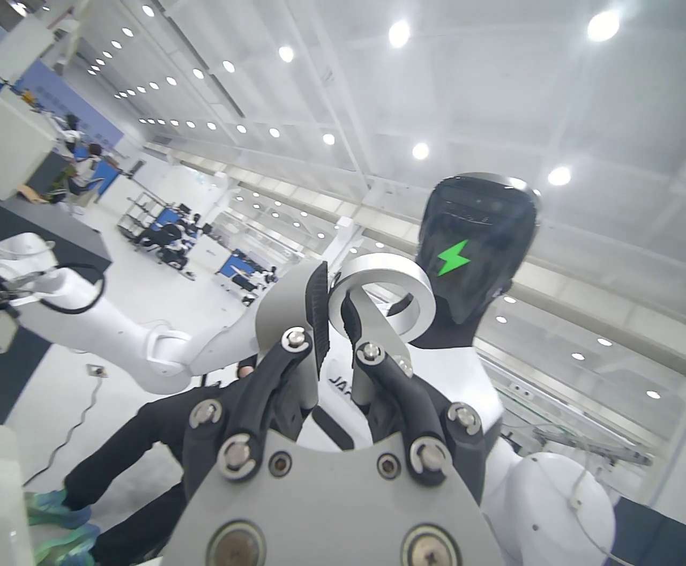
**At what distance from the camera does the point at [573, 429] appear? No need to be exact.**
~536 centimetres

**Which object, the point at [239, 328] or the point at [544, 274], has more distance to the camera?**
the point at [544, 274]

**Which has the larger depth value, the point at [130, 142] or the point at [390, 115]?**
the point at [130, 142]

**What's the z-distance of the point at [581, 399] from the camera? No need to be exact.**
~540 centimetres

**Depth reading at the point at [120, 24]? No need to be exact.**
~468 centimetres

